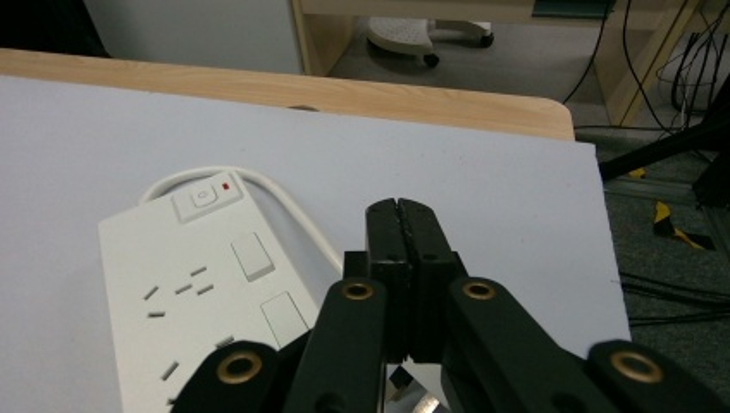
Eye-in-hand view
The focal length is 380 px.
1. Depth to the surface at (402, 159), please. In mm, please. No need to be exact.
277
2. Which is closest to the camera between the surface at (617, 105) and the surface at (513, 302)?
surface at (513, 302)
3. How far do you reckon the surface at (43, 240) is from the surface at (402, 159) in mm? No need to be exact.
245
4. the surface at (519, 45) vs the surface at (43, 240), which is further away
surface at (519, 45)
